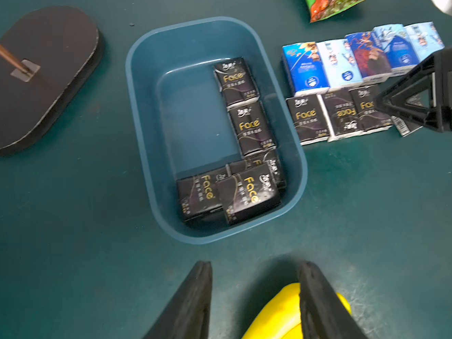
how far forward must the claw go to be level with the blue-grey storage box at x=144, y=126
Give it in meters. Just the number. 0.171
Relative to the hand, does the blue-grey storage box at x=144, y=126 fall on the left or right? left
